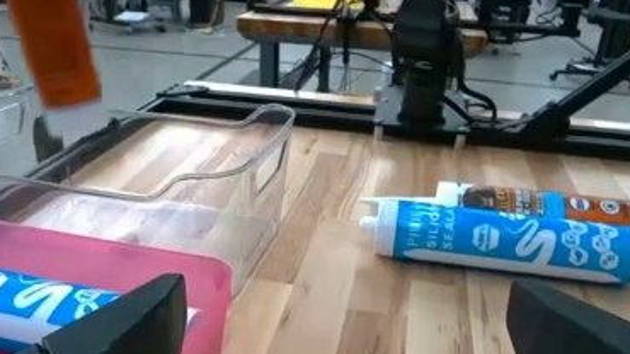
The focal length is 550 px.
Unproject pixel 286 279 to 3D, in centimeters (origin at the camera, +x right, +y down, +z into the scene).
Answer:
(-2.3, 8.3, 43.7)

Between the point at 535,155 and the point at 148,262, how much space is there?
55.4cm

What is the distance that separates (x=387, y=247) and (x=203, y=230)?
0.155 m

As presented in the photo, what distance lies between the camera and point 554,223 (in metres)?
0.442

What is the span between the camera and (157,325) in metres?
0.087

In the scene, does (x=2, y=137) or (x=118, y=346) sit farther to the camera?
(x=2, y=137)

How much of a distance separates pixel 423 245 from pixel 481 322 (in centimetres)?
8.1

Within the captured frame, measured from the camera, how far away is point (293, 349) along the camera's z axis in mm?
360

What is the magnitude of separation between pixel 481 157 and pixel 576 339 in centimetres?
64.9

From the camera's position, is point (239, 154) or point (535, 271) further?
point (239, 154)

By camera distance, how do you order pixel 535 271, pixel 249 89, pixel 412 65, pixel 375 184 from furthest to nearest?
pixel 249 89 → pixel 412 65 → pixel 375 184 → pixel 535 271

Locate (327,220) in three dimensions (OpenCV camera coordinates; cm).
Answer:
(1.2, 4.3, 53.4)

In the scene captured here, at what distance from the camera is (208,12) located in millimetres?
4597

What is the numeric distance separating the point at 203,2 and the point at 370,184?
4311 millimetres

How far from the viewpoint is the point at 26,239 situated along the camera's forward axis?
1.186 ft

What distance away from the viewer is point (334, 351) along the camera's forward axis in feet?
1.179

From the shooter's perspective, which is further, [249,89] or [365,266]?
[249,89]

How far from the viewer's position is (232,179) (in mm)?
408

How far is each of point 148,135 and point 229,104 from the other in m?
0.129

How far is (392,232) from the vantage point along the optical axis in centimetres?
45.5

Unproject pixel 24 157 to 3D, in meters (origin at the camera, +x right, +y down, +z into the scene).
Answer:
(-0.314, -0.021, 0.593)

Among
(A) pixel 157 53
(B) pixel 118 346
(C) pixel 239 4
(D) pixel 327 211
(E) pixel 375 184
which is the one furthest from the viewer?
(C) pixel 239 4

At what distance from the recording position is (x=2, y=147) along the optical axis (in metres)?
0.557
